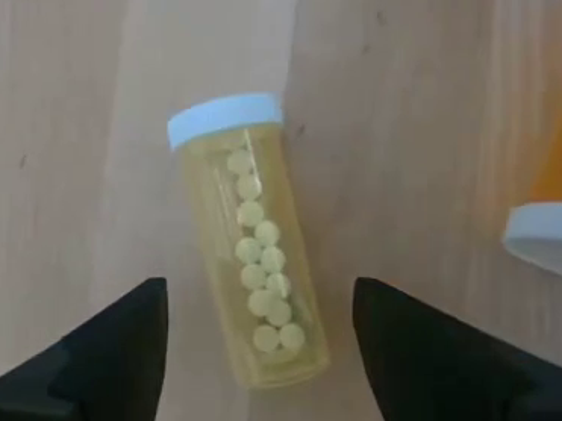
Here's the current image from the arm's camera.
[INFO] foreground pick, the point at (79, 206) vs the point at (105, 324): point at (105, 324)
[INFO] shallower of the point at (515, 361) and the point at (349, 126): point at (515, 361)
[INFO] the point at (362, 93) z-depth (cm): 12.5
